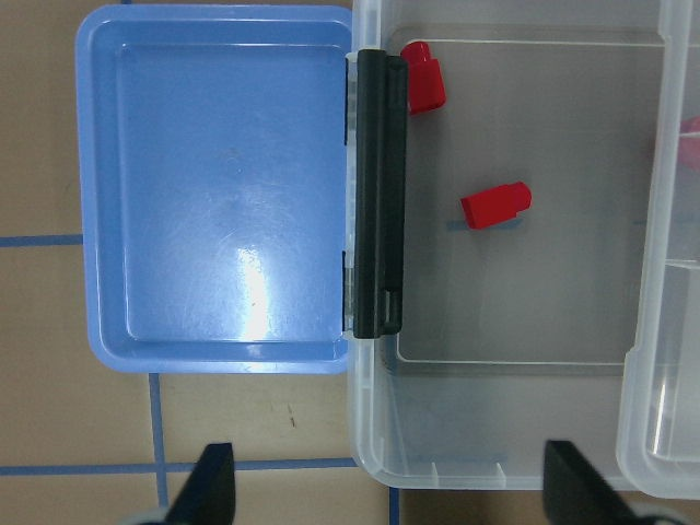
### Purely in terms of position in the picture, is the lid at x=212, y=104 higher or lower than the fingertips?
Higher.

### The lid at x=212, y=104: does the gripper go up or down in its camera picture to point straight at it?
Up.

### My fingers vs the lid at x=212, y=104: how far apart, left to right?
14.5 centimeters left.

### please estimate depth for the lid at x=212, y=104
47.9 centimeters.

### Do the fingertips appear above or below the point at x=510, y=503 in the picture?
Above.

